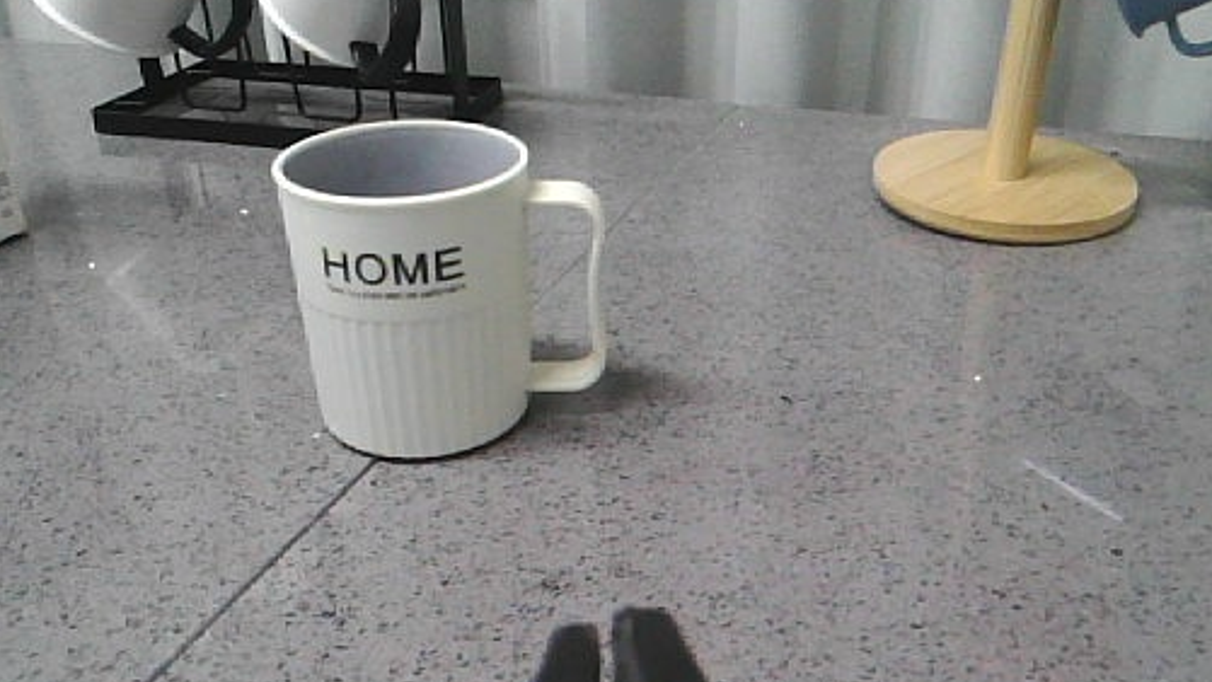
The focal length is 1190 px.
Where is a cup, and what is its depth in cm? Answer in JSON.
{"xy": [402, 214], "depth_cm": 35.6}
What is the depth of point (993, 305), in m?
0.51
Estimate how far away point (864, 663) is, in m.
0.32
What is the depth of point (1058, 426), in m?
0.42
